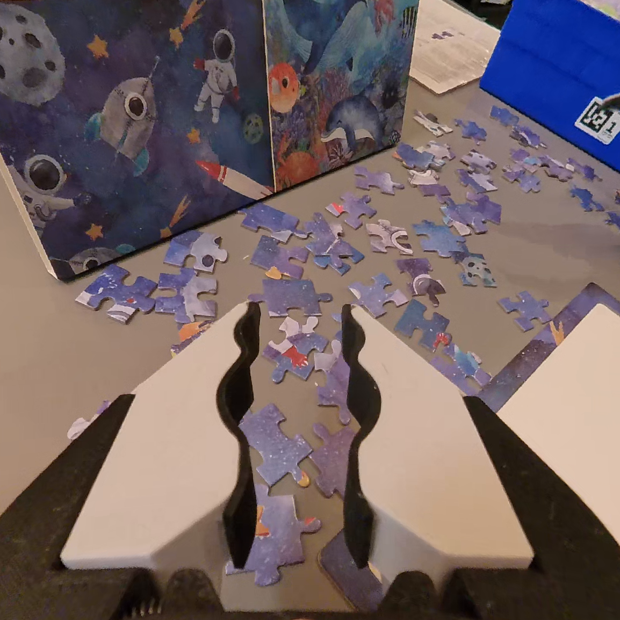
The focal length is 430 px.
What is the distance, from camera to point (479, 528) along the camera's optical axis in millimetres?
64

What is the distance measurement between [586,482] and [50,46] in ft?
1.048

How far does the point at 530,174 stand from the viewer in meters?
0.424

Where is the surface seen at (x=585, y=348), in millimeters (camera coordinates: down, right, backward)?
(28, 184, -289)

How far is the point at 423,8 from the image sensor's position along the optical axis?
651mm

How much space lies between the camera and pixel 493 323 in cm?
28.3

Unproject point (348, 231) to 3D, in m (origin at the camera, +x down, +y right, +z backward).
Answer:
(-0.051, 0.026, -0.307)

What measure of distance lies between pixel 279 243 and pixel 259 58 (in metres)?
0.101

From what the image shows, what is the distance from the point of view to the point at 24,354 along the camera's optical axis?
0.193 metres

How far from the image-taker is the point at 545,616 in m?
0.053

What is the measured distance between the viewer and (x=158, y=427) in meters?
0.084

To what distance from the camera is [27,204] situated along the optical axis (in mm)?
195

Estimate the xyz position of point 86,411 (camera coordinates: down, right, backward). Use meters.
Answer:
(0.045, -0.097, -0.184)

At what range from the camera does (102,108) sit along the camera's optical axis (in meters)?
0.205
